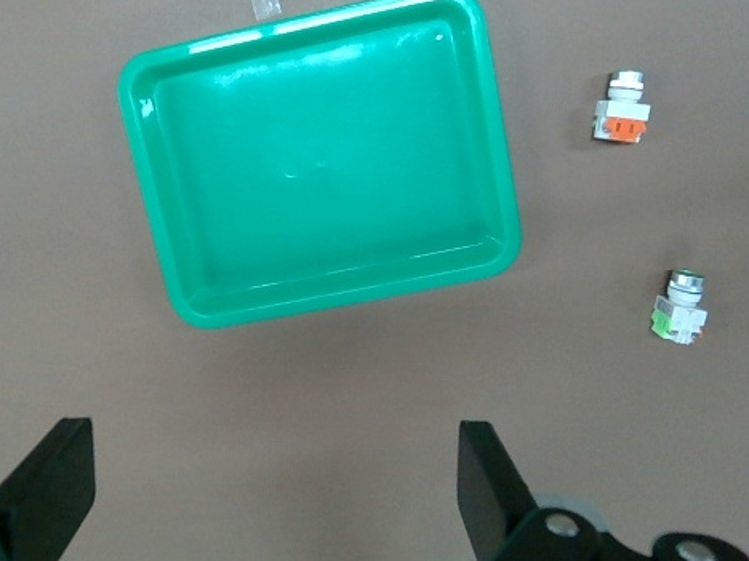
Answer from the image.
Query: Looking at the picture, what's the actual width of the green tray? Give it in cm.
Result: 32.4 centimeters
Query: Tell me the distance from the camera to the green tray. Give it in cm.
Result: 57.6 centimeters
